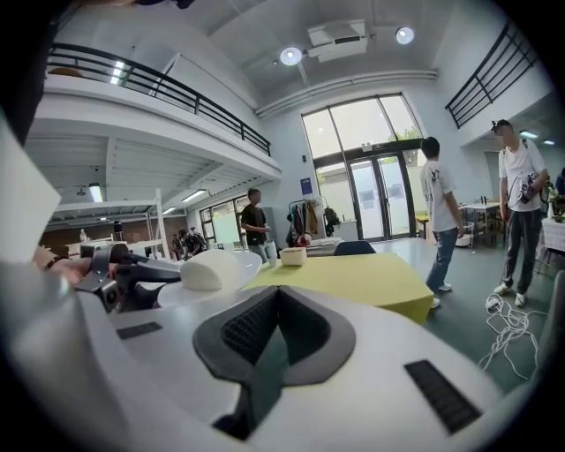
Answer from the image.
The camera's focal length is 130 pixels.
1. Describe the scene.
A wide-angle view shows a bright, high-ceilinged indoor space with a railed upper level and tall glass doors. Several people stand around the room, and a dark gripper is in the foreground near a yellow-green table. Clothes hang on a rack near the back wall.
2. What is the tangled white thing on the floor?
It is a bundle of white cable.
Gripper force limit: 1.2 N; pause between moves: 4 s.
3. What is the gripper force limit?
1.2 N
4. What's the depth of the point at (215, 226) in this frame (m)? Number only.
5.75
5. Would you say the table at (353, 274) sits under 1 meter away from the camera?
yes
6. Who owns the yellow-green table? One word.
Unknown
